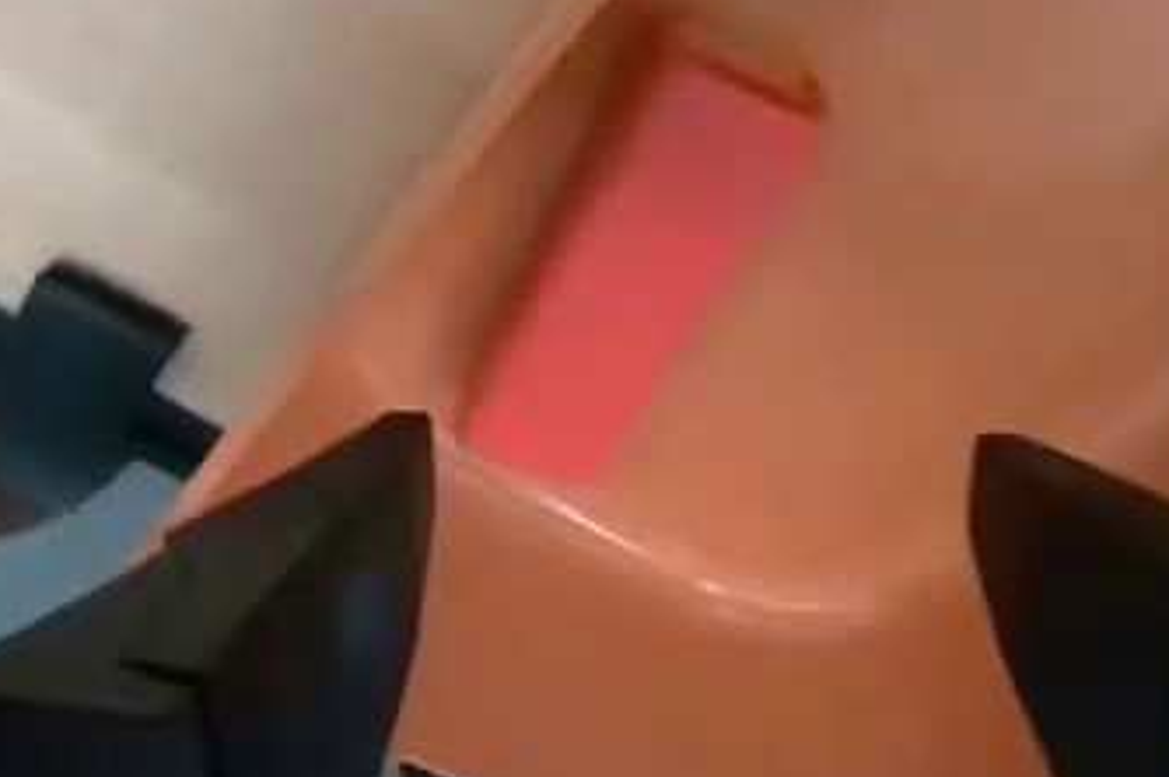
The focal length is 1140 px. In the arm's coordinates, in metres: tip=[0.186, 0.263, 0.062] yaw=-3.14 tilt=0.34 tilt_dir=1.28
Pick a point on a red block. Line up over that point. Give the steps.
Red block: at (631, 281)
Going straight down, the gripper lands at: (720, 168)
Gap right in the picture ≈ -0.011 m
Gap up in the picture ≈ -0.019 m
Picture right, in the arm's axes = (cos(yaw), sin(yaw)) = (cos(-3.14), sin(-3.14)) = (-1.000, -0.002)
Picture up, in the arm's axes = (-sin(yaw), cos(yaw)) = (0.002, -1.000)
Move = gap right × picture right + gap up × picture up = -0.011 × (-1.000, -0.002) + (-0.019) × (0.002, -1.000) = (0.011, 0.019) m
New position = tip + move = (0.186, 0.263) + (0.011, 0.019) = (0.197, 0.282) m
Length of the move = √(0.011² + 0.019²) = 0.022 m
Already lined up (within 0.02 m)? 0.022 ≥ 0.02, so no
